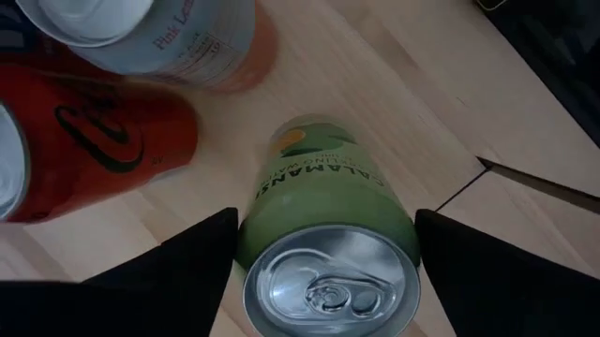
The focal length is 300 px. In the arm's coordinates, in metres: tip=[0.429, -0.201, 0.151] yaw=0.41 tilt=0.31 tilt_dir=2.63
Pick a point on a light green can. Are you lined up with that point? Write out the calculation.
Light green can: at (323, 191)
Spot straight below the gripper: (330, 224)
Error right in the picture ≈ 0.000 m
Error up in the picture ≈ 0.014 m
Picture right, in the arm's axes = (cos(yaw), sin(yaw)) = (cos(0.41), sin(0.41)) = (0.917, 0.399)
Picture up, in the arm's axes = (-sin(yaw), cos(yaw)) = (-0.399, 0.917)
Move = error right · picture right + error up · picture up = 0.000 · (0.917, 0.399) + 0.014 · (-0.399, 0.917) = (-0.006, 0.013) m
Goal = tip + move = (0.429, -0.201) + (-0.006, 0.013) = (0.423, -0.188) m
Distance to move = √((-0.006)² + 0.013²) = 0.014 m
Lined up (within 0.02 m)? 0.014 < 0.02, so yes
